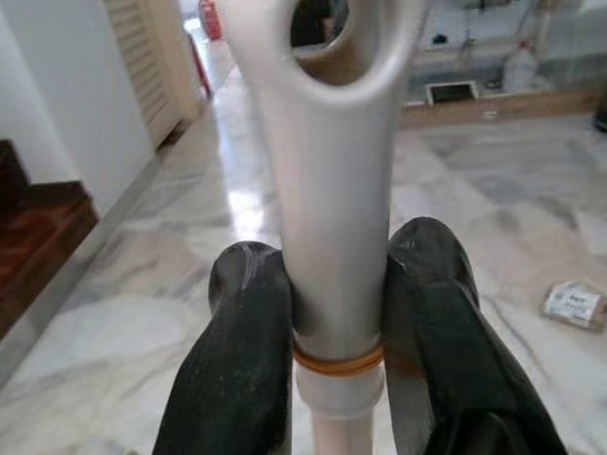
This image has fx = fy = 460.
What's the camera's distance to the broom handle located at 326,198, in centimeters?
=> about 7.4 cm
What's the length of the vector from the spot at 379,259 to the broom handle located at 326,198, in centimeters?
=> about 1.9 cm
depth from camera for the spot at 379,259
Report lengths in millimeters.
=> about 86 mm
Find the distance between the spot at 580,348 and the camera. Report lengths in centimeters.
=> about 99.1 cm
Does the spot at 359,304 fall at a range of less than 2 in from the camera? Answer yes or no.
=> no
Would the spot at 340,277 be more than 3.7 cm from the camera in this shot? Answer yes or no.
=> yes
